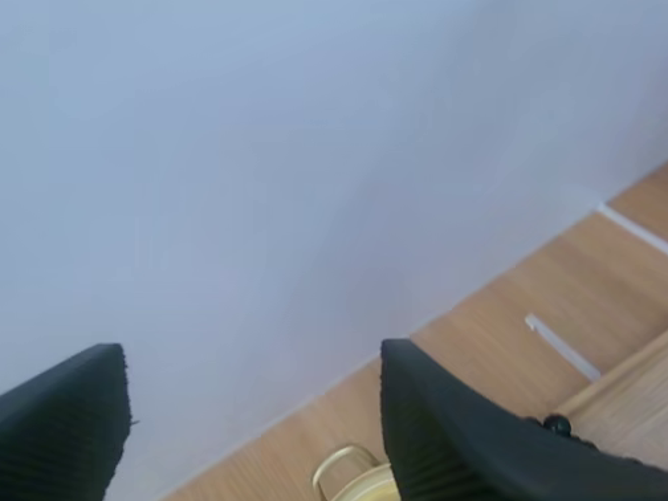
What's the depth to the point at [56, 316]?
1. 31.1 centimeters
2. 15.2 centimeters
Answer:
1. 31.1 centimeters
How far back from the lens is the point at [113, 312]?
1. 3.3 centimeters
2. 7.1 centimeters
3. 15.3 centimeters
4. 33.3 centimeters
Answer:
4. 33.3 centimeters
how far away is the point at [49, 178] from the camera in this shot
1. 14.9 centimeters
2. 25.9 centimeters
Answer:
2. 25.9 centimeters
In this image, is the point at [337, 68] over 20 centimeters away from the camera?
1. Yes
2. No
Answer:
1. Yes
